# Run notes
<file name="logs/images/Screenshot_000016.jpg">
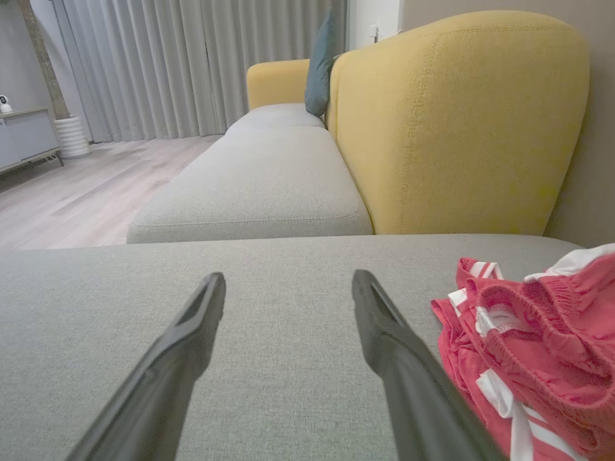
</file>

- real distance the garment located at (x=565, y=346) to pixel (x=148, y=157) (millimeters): 3165
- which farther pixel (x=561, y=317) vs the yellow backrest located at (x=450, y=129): yellow backrest located at (x=450, y=129)
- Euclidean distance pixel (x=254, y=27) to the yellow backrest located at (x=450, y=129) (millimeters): 3465
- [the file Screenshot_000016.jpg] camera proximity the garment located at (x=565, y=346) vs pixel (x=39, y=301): garment located at (x=565, y=346)
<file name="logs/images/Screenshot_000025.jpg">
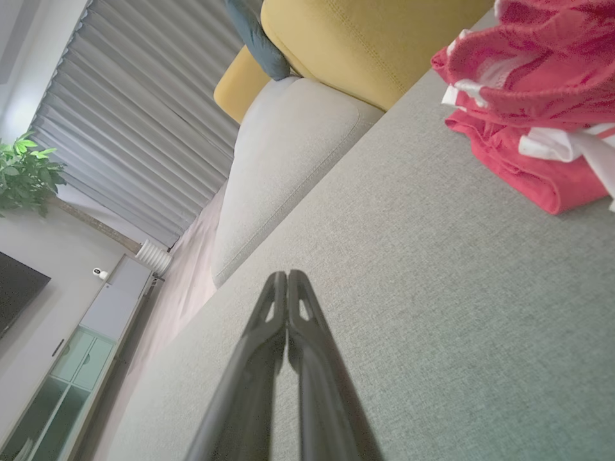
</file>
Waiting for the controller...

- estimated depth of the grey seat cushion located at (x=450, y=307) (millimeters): 193
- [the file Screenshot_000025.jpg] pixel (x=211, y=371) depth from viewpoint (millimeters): 361
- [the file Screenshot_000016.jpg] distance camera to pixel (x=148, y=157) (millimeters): 2825
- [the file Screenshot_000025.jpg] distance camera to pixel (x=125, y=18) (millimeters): 3086
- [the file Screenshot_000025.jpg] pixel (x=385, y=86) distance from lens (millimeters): 589
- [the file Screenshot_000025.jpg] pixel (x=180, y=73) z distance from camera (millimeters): 3384
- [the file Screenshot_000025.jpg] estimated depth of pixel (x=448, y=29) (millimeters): 516
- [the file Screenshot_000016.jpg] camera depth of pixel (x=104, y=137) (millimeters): 3726
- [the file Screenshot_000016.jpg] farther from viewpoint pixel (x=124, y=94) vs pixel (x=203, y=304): pixel (x=124, y=94)
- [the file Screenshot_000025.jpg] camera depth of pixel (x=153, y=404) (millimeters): 452
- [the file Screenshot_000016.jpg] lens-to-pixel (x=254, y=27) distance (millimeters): 3326
